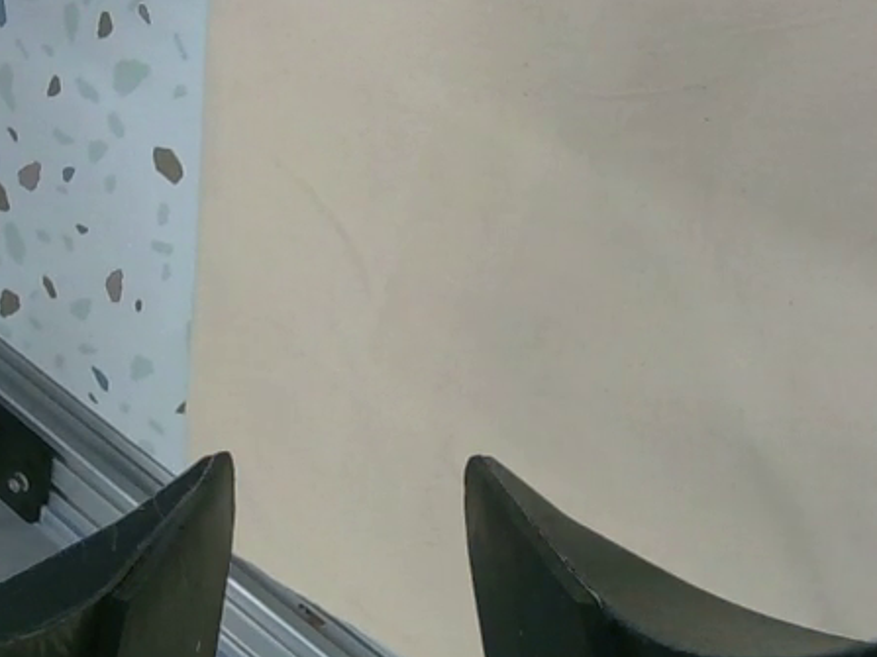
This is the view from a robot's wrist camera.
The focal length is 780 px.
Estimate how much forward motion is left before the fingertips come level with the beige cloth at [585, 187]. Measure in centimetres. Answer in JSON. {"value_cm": 12.4}
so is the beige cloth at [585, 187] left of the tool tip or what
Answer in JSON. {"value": false}
